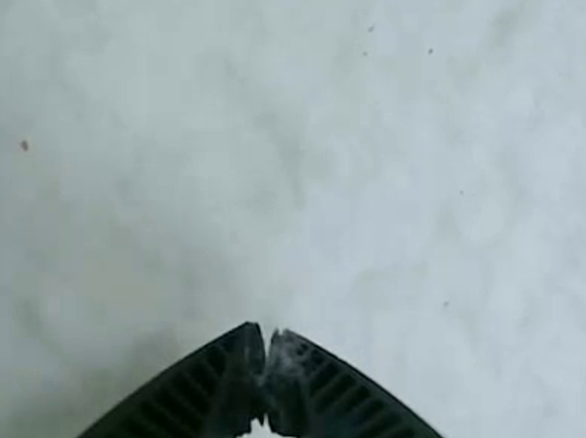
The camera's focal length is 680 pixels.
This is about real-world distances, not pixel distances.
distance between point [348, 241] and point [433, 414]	48 millimetres
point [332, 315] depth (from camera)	162 millimetres
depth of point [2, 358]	149 millimetres
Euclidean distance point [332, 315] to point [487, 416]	47 millimetres
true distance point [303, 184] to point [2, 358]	79 millimetres
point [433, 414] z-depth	164 millimetres
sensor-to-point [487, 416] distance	164 millimetres
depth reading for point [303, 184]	167 millimetres
